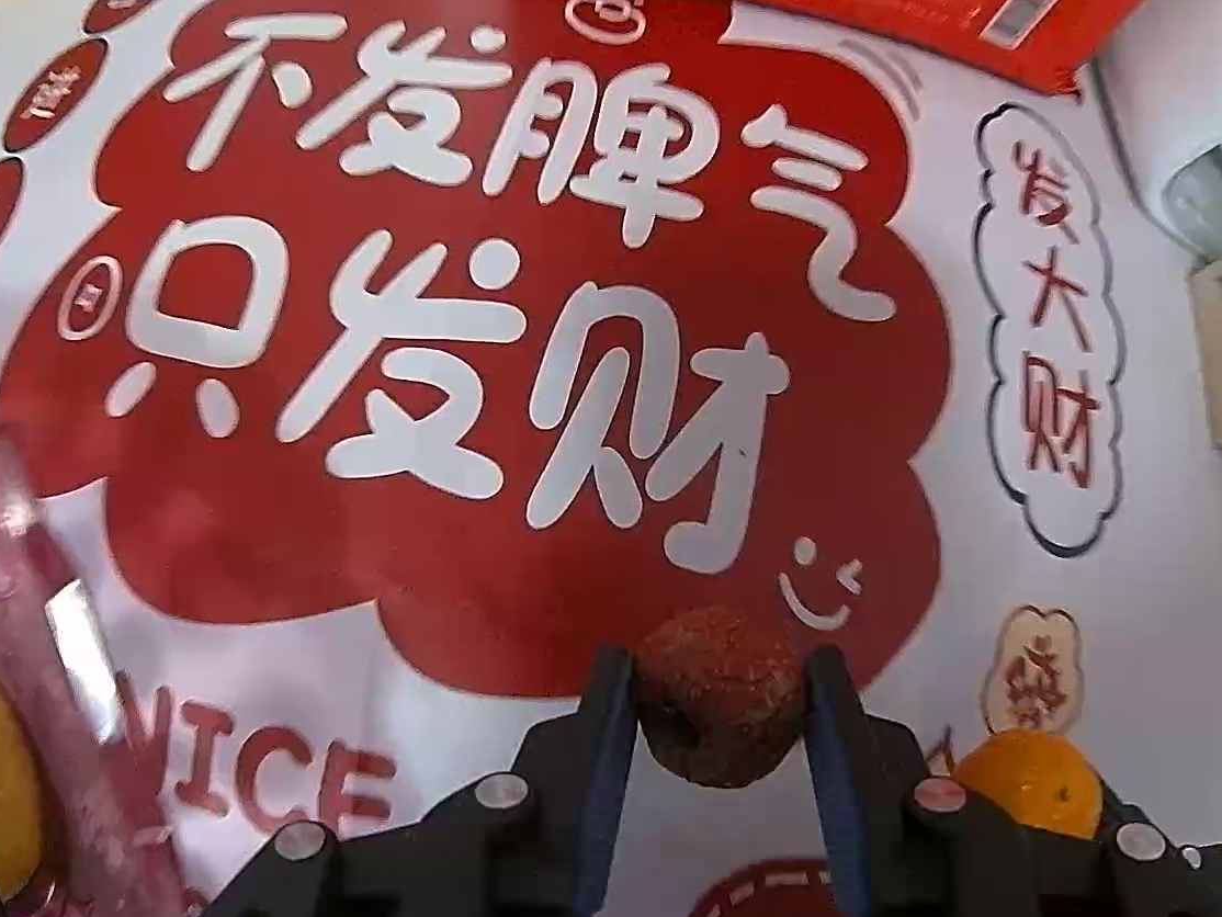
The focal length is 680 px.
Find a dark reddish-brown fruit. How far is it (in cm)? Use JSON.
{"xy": [714, 687], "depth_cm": 11.0}
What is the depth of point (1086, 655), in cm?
22.1
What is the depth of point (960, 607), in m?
0.21
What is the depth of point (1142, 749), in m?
0.22
